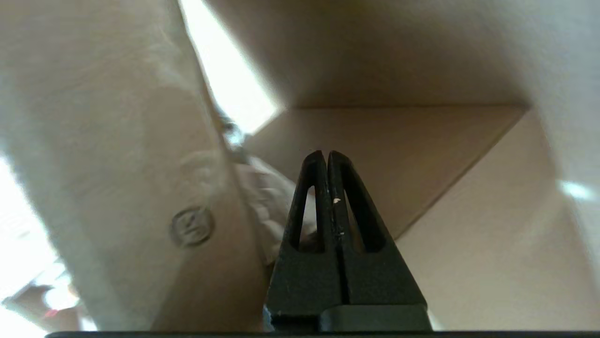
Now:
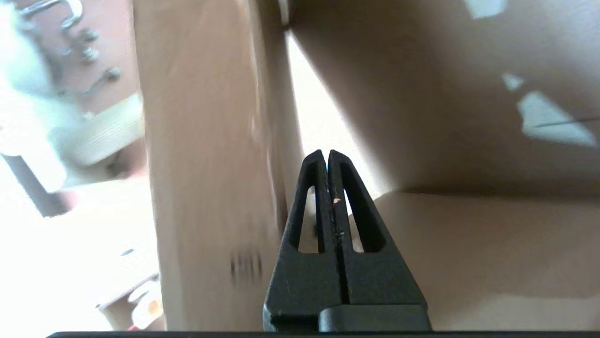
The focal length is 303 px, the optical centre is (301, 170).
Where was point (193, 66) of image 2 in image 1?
out of view
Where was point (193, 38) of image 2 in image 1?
out of view
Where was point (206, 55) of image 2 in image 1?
out of view
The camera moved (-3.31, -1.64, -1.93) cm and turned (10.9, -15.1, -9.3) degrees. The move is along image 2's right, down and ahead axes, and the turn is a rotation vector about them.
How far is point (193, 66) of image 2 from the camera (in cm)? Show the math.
Match in image 1: out of view, so can't triangulate
Estimated depth: about 12.3 cm
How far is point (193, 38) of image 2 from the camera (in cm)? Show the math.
Match in image 1: out of view, so can't triangulate
Estimated depth: about 12.3 cm
